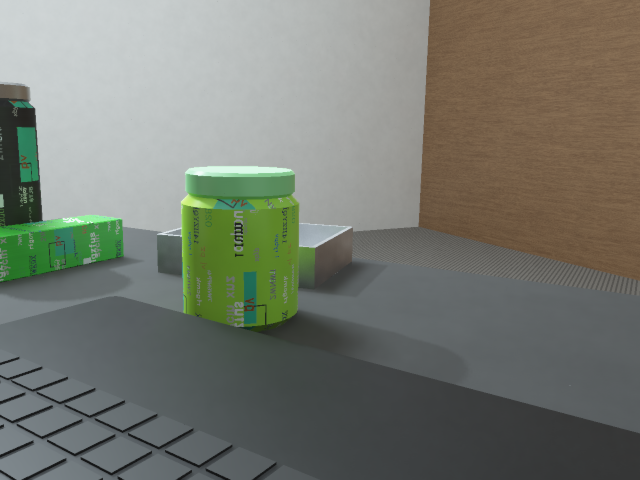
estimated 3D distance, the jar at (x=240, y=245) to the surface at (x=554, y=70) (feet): 12.0
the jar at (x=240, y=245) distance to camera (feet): 1.1
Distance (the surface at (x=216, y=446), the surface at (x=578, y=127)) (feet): 11.9
